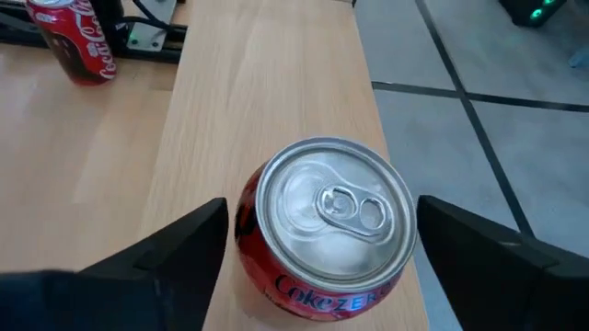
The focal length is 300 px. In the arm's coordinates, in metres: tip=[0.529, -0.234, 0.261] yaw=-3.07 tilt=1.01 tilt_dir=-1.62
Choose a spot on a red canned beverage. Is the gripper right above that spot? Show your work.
Red canned beverage: at (64, 17)
Spot straight below the gripper: (322, 216)
Error right in the picture: about -0.255 m
Error up in the picture: about 0.286 m
Picture right, in the arm's axes = (cos(yaw), sin(yaw)) = (cos(-3.07), sin(-3.07)) = (-0.997, -0.072)
Picture up, in the arm's axes = (-sin(yaw), cos(yaw)) = (0.072, -0.997)
Move = error right * picture right + error up * picture up = -0.255 * (-0.997, -0.072) + 0.286 * (0.072, -0.997) = (0.275, -0.267) m
Goal = tip + move = (0.529, -0.234) + (0.275, -0.267) = (0.804, -0.501) m
Length of the move = sqrt(0.275^2 + (-0.267)^2) = 0.383 m
Lined up (within 0.02 m)? 0.383 >= 0.02, so no
